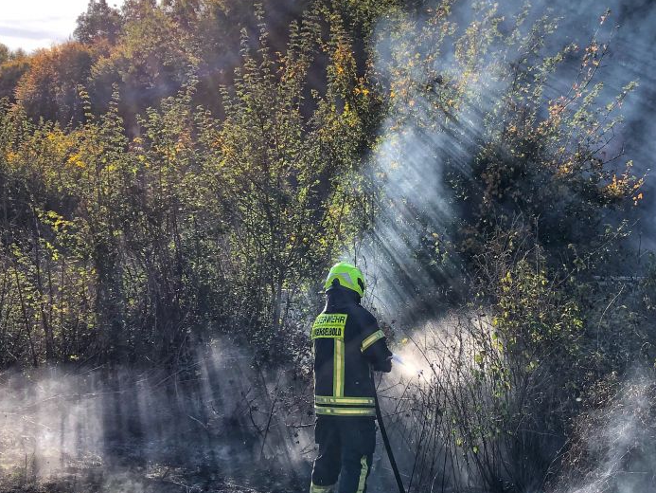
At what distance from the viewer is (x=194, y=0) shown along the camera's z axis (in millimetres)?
26406

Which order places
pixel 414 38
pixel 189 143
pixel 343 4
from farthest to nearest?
pixel 343 4 > pixel 414 38 > pixel 189 143

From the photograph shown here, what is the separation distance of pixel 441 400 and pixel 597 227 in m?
3.94

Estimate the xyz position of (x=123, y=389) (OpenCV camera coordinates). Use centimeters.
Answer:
(-210, 148, 793)

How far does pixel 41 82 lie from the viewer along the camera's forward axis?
93.0 ft

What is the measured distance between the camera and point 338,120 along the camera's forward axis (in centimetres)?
834

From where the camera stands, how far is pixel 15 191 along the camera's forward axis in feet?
35.2

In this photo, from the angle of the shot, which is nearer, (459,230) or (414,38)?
(459,230)

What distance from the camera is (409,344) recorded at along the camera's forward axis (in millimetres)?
7078

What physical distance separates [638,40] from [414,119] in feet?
47.7

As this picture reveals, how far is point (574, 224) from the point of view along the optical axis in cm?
857

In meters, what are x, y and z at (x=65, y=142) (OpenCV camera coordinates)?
(-3.67, -1.46, 10.98)

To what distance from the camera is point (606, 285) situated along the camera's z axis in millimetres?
7650

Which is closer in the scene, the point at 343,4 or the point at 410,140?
the point at 410,140

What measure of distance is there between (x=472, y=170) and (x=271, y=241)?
273 centimetres

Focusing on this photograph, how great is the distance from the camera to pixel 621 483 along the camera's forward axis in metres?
4.52

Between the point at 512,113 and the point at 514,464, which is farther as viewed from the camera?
the point at 512,113

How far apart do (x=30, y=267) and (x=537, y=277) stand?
19.3 ft

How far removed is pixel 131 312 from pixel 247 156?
2.13 metres

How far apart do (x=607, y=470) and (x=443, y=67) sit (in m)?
6.24

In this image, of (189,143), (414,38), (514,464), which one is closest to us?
(514,464)

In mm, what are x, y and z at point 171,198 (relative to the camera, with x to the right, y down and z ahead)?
(-1620, -498, 8033)

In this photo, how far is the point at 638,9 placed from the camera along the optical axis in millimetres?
20709
